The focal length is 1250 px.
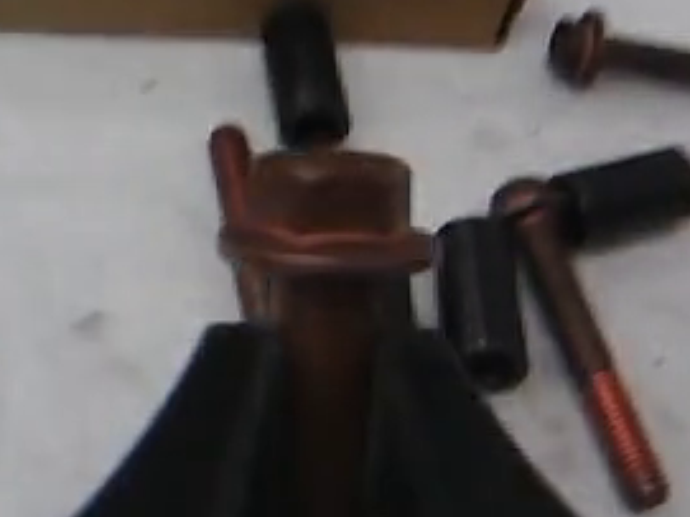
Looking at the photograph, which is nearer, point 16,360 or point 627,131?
point 16,360

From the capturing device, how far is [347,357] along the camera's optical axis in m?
0.112

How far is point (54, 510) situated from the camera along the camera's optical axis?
244 millimetres

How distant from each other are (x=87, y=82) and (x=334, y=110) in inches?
2.49

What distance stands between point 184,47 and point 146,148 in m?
0.036

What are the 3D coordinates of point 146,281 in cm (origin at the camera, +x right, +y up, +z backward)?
(-4.4, -0.5, -27.8)

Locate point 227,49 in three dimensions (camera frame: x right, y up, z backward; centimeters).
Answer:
(-3.1, 5.4, -32.4)

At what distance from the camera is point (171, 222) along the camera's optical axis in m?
0.288

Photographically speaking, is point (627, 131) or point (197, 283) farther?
point (627, 131)

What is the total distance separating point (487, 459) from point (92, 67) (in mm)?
239

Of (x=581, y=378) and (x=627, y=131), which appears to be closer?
(x=581, y=378)

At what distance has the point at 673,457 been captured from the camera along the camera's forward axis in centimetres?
27.5

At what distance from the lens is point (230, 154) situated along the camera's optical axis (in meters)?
0.295

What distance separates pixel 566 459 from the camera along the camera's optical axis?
270 mm

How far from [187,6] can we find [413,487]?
0.232 meters

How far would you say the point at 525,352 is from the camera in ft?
0.885

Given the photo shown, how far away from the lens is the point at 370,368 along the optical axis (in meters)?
0.113
